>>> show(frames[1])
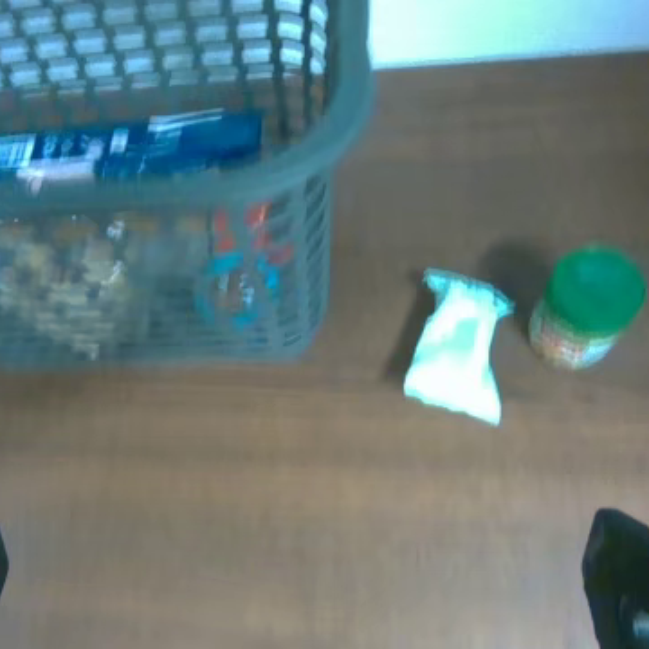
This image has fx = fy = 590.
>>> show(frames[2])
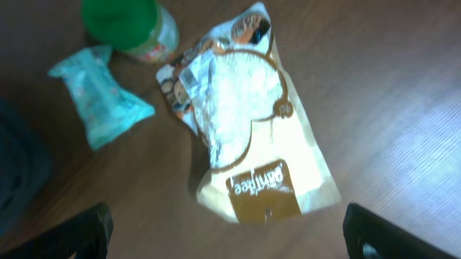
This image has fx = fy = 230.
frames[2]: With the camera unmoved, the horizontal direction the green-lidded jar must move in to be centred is right.
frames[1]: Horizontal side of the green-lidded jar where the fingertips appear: left
